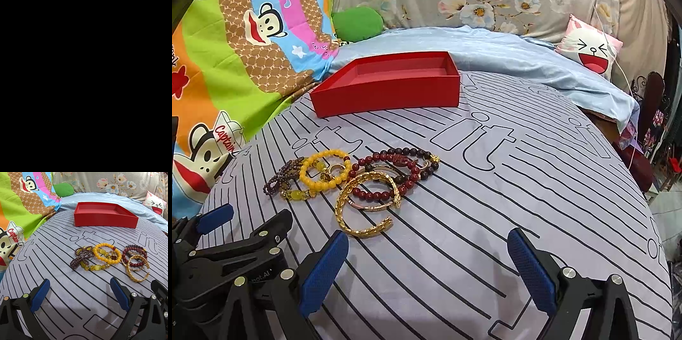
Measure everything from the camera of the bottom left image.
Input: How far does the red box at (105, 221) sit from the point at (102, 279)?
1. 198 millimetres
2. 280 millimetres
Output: 1
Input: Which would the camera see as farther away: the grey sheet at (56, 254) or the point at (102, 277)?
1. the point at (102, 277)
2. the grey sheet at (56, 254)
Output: 2
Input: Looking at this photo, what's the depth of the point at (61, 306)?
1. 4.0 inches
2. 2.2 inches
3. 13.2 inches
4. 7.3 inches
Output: 1
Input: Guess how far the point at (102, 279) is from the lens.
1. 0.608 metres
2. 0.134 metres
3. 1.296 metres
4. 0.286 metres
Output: 2
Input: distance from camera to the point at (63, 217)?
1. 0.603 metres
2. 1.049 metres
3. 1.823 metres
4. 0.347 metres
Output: 4
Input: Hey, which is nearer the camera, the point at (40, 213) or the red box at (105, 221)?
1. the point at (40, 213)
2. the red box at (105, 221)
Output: 2
